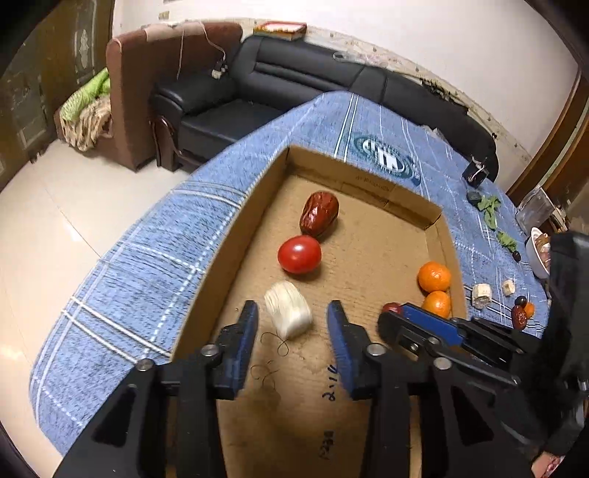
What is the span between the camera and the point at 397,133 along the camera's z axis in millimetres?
457

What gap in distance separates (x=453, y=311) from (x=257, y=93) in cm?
144.9

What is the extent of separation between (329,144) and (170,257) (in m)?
0.275

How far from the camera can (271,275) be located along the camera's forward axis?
17.2 cm

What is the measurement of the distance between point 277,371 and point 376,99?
1356mm

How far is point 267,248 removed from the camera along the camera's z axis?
0.611 ft

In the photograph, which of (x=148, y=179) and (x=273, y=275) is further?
(x=148, y=179)

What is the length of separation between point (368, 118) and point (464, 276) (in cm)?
41.2

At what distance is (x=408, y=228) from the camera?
0.252 metres

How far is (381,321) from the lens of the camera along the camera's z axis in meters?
0.151

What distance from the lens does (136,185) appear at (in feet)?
3.744

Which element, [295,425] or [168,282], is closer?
[295,425]

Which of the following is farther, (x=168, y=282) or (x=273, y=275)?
(x=273, y=275)

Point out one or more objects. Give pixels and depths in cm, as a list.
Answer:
- blue cloth [147, 257]: 14.9 cm
- sofa [295, 92]: 108.9 cm

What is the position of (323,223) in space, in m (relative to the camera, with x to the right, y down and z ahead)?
(0.026, -0.021, 0.191)

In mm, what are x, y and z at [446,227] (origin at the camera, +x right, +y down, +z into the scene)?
(180, -23, 221)

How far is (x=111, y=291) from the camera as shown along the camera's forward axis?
0.126 m

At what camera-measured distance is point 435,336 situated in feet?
0.370
